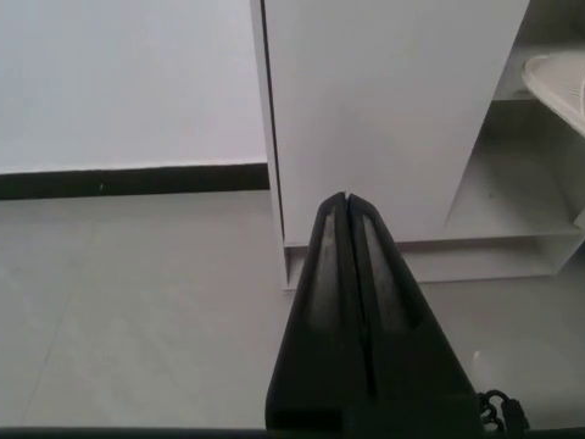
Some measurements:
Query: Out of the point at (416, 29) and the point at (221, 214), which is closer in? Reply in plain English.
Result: The point at (416, 29), I think.
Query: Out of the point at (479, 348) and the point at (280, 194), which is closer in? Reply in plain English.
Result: The point at (280, 194), I think.
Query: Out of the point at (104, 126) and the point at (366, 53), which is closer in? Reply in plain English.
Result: The point at (366, 53), I think.
